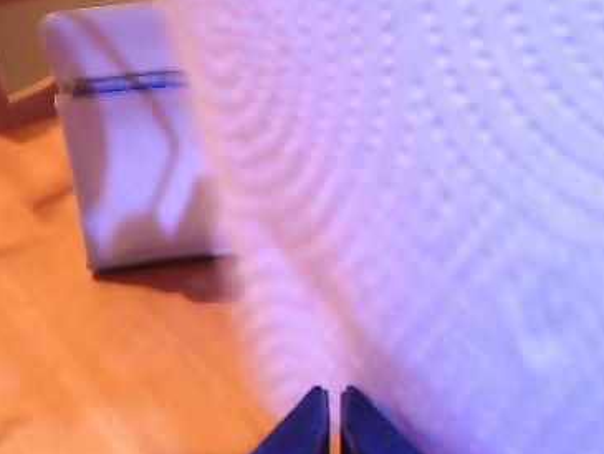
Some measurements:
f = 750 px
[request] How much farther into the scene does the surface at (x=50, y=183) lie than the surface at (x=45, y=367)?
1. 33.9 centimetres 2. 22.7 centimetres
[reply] 2.
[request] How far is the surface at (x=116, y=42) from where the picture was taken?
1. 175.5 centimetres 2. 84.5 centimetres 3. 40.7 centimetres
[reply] 3.
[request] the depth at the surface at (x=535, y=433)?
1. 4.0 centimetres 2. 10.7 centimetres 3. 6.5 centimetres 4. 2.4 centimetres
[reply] 2.
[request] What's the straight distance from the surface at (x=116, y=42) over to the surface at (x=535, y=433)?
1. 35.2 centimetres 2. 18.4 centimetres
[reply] 1.
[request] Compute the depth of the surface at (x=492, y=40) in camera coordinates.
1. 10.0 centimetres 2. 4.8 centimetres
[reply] 1.
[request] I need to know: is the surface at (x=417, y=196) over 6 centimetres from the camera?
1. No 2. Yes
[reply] 2.
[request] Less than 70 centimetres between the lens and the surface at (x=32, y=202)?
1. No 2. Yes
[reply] 2.
